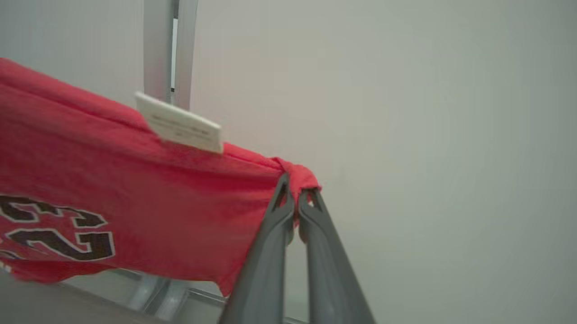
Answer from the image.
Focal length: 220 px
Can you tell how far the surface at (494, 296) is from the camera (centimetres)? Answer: 45.7 centimetres
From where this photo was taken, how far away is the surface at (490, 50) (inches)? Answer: 12.4 inches
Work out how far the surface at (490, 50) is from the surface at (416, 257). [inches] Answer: 14.9 inches
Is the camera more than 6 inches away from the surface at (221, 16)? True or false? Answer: true
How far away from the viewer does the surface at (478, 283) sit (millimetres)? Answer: 448 millimetres
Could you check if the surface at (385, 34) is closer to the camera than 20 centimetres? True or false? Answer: false
